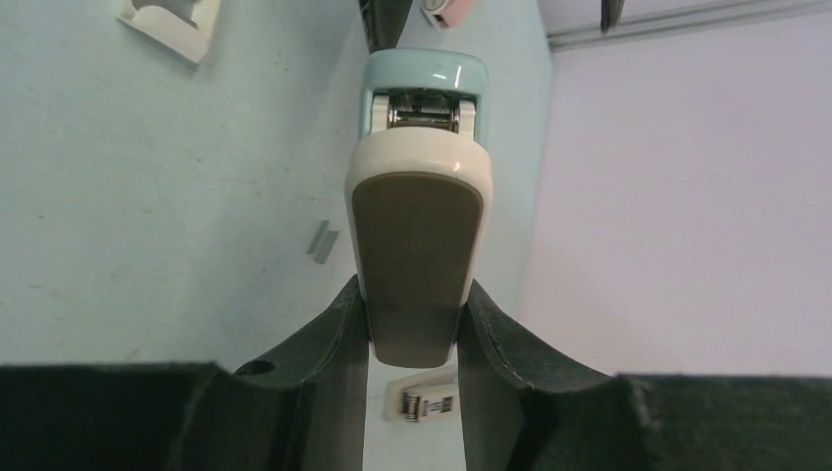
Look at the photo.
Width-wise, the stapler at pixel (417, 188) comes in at 3 cm.
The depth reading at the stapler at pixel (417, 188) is 8 cm.
